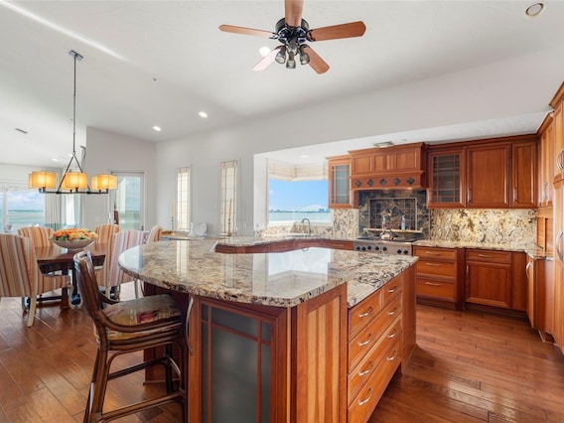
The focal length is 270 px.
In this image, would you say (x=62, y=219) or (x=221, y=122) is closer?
(x=221, y=122)

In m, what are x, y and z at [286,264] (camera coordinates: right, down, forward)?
(0.03, 0.32, 1.67)

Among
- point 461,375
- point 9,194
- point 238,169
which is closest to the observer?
point 461,375

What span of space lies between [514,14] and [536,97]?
930 mm

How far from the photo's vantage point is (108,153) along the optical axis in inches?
250

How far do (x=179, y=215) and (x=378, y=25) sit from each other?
17.9 ft

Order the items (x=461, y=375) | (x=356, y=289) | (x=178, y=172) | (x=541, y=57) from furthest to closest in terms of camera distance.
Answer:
(x=178, y=172) > (x=541, y=57) > (x=461, y=375) > (x=356, y=289)

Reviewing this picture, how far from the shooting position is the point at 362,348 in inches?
58.8

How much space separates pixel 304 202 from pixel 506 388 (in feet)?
14.0

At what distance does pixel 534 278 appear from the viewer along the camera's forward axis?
9.25ft

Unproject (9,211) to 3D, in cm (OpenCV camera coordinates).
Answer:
(-830, 2, 877)

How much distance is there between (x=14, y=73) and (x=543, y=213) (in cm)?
776

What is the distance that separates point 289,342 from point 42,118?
7.70m

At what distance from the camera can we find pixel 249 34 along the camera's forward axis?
1.99 m

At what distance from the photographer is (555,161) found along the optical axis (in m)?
2.56

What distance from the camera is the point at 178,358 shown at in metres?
2.04

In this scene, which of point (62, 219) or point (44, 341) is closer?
point (44, 341)

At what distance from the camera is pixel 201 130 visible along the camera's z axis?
5852 mm

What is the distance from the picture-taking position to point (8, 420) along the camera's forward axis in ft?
5.96

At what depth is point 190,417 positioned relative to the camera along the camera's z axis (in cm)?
142

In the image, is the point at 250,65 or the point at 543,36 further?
the point at 250,65

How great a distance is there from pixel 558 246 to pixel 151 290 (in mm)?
3490

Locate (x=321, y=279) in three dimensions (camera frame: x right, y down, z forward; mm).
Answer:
(182, 312, 1251)
